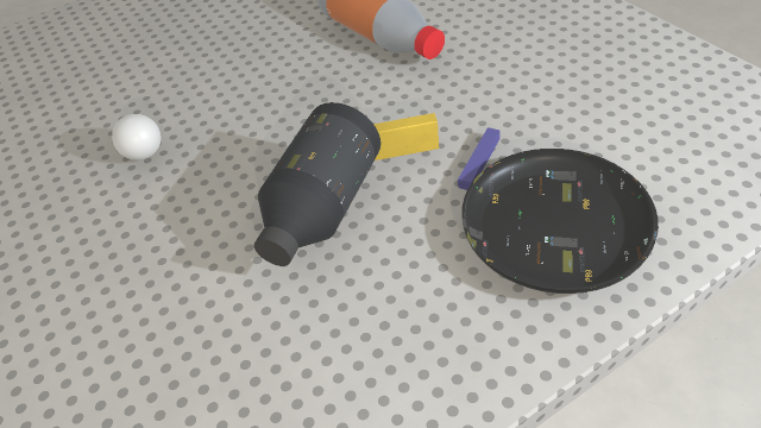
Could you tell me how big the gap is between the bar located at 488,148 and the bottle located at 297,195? 2.8 inches.
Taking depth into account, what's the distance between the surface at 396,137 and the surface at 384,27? 5.9 inches.
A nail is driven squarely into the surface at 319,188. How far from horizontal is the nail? 51°.
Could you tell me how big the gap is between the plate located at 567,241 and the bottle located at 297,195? 3.3 inches.
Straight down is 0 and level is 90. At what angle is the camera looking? 43°.
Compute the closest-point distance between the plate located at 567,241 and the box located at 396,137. 2.4 inches.
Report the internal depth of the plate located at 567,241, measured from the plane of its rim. 0.6 inches.
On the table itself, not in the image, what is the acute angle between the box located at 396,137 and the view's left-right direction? 9°.
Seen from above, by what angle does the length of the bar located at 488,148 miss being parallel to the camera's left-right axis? 63°.
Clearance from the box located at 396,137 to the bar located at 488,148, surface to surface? 1.3 inches.
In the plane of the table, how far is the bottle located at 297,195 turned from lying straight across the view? 69°.
